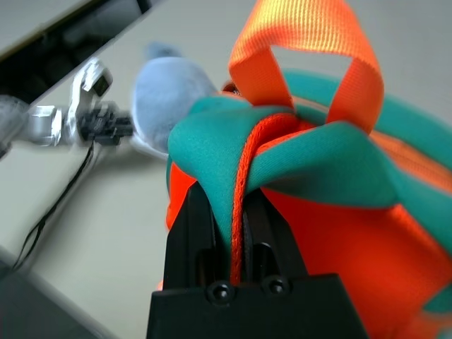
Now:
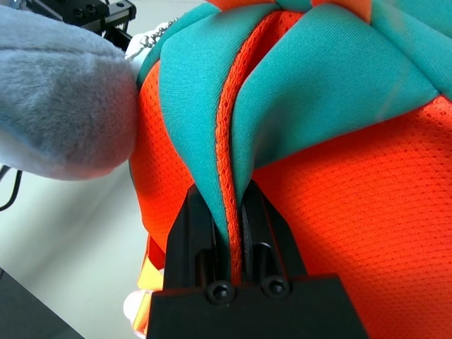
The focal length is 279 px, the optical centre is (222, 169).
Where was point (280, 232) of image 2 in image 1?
on the gripper
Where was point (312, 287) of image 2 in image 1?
on the gripper
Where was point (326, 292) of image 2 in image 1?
on the gripper
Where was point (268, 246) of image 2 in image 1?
on the gripper
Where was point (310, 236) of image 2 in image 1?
hidden
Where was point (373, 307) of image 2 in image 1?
hidden
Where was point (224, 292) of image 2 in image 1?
on the gripper
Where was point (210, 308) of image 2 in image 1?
on the gripper
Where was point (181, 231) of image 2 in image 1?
on the gripper
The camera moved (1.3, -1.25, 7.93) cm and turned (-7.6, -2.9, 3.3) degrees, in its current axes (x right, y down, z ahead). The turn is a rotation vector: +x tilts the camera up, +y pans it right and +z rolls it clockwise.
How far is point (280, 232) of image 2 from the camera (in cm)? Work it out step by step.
In image 1: it moves with the camera, so can't triangulate
Depth by eye ≈ 9.1 cm
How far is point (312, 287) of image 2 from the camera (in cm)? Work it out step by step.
In image 1: it moves with the camera, so can't triangulate
Depth by eye ≈ 6.7 cm
